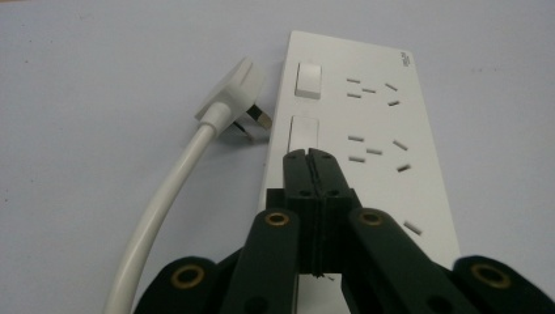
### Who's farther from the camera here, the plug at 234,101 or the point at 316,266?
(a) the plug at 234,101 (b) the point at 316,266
a

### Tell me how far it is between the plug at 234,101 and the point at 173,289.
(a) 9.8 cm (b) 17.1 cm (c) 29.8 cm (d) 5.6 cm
a

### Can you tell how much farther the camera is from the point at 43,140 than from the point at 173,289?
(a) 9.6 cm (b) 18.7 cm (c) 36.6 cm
a

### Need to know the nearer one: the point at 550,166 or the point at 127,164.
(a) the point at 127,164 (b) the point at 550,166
a

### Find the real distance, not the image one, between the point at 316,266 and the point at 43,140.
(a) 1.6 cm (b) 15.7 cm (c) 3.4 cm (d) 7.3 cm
b

